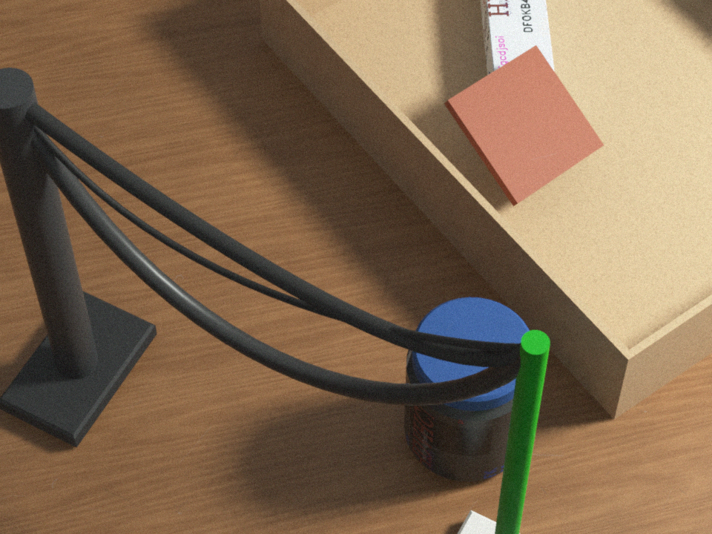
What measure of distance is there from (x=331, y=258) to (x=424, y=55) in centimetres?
19.0

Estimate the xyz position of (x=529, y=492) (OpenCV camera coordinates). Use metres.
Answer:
(0.109, 0.142, 1.144)

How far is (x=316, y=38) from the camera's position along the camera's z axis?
1.26m

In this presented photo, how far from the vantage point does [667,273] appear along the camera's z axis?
1.23 metres

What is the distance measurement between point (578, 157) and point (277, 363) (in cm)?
32.0

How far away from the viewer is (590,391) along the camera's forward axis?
1181 mm

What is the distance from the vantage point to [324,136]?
130.1 centimetres

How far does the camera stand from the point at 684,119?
51.39 inches

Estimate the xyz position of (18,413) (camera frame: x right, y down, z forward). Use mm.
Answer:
(-217, 94, 1166)

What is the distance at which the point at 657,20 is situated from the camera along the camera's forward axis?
1357 millimetres

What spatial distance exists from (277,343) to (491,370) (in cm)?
31.0

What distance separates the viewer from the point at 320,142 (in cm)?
129.9

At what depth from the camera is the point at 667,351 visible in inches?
45.03

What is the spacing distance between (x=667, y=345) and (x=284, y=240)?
27.8 centimetres

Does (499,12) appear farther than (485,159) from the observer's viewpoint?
Yes

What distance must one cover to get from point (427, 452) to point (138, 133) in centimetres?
34.0

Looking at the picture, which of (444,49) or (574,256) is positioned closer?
(574,256)

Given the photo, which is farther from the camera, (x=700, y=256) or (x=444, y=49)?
(x=444, y=49)

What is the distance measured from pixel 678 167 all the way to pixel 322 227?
0.26 m

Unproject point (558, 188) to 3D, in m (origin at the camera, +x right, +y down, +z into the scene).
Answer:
(0.141, -0.055, 1.271)

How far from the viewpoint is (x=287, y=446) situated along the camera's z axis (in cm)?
116.2
